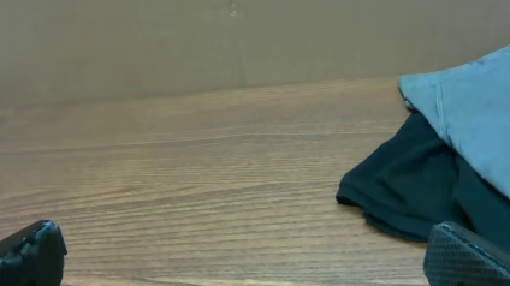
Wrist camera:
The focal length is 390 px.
Q1. how far sideways is the black garment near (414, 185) from the tool tip
Measure in inches.
A1. It comes to 5.9 in right.

Q2. would 4.5 in of forward travel leave the gripper short of the black garment
Answer yes or no.
A2. yes

